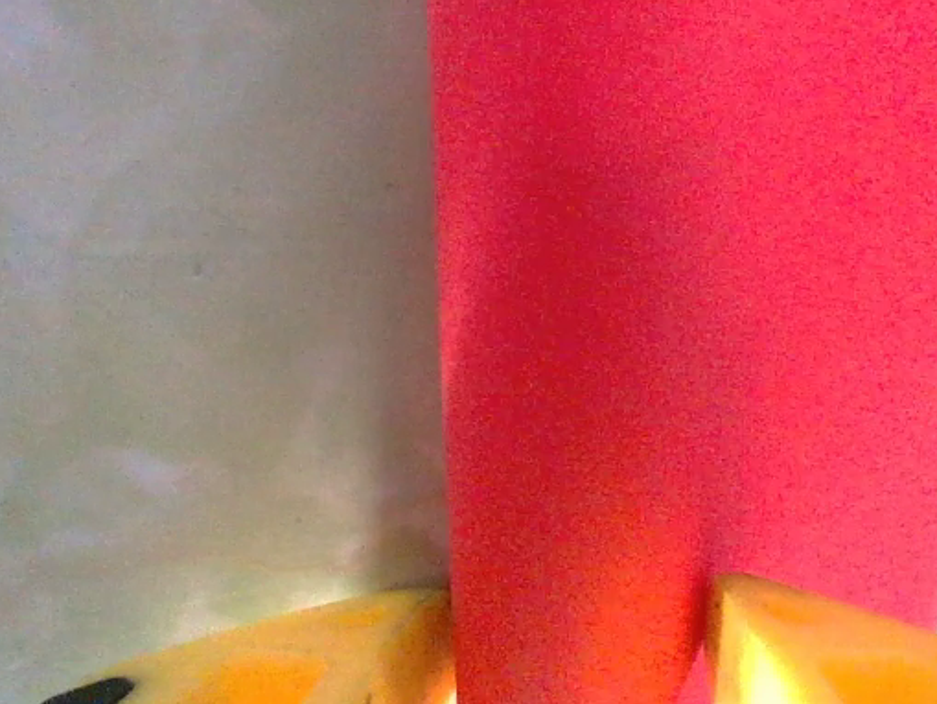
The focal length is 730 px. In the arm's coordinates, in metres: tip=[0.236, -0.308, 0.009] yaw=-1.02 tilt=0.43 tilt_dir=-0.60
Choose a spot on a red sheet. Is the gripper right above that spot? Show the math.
Red sheet: at (753, 135)
Where the gripper would land: (568, 564)
Gap right in the picture ~ 0.018 m
Gap up in the picture ~ 0.055 m
Picture right, in the arm's axes = (cos(yaw), sin(yaw)) = (cos(-1.02), sin(-1.02)) = (0.523, -0.852)
Picture up, in the arm's axes = (-sin(yaw), cos(yaw)) = (0.852, 0.523)
Move = gap right * picture right + gap up * picture up = 0.018 * (0.523, -0.852) + 0.055 * (0.852, 0.523) = (0.056, 0.013) m
Goal = tip + move = (0.236, -0.308) + (0.056, 0.013) = (0.292, -0.295) m
Distance to move = sqrt(0.056**2 + 0.013**2) = 0.057 m
Lined up (within 0.02 m)? 0.057 >= 0.02, so no
